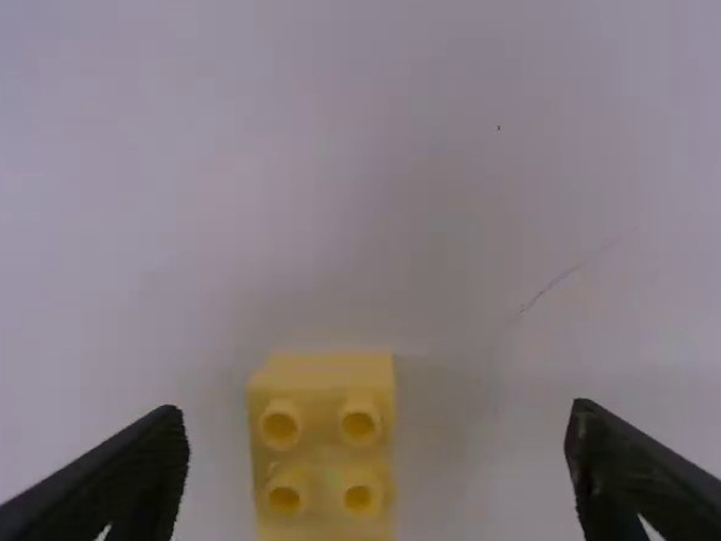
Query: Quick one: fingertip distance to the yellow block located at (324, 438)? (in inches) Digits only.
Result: 0.4
